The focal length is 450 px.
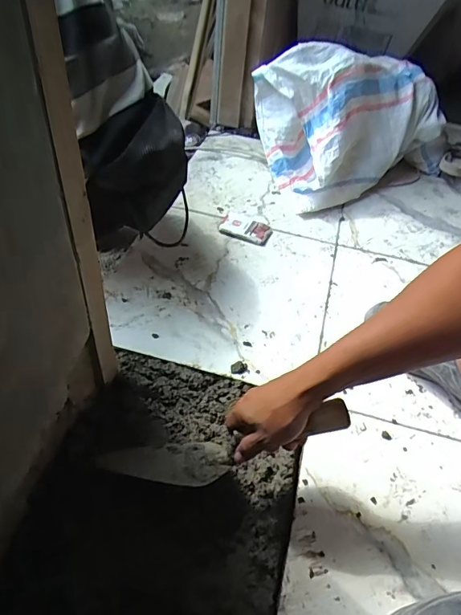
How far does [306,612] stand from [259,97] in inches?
39.18

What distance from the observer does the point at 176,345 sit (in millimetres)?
723

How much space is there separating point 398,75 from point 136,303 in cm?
85.1

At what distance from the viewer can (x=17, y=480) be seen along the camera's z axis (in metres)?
0.477

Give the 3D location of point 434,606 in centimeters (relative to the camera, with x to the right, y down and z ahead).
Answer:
(21.2, 31.0, 46.4)

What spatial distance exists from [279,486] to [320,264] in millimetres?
462

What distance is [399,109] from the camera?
1.067m

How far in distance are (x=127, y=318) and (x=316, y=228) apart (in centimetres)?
47.3

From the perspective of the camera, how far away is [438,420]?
0.674 m

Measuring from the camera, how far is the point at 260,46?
3.629 ft

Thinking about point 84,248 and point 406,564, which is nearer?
point 84,248

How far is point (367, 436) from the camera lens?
643 mm

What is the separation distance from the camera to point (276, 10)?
111.4cm

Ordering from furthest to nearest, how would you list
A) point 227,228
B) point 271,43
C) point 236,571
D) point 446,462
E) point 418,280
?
point 271,43 → point 227,228 → point 446,462 → point 236,571 → point 418,280

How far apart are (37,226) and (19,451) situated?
0.243m

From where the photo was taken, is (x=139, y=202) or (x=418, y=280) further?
(x=139, y=202)

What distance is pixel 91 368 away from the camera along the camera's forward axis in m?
0.590

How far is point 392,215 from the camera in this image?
104.7cm

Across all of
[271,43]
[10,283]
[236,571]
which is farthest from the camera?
[271,43]

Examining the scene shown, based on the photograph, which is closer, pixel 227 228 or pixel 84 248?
pixel 84 248

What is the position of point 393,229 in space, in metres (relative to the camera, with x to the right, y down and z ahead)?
(0.371, -0.178, 1.015)

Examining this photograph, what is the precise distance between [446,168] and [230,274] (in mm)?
715

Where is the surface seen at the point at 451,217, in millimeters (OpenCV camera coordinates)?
(529, -214, 1069)
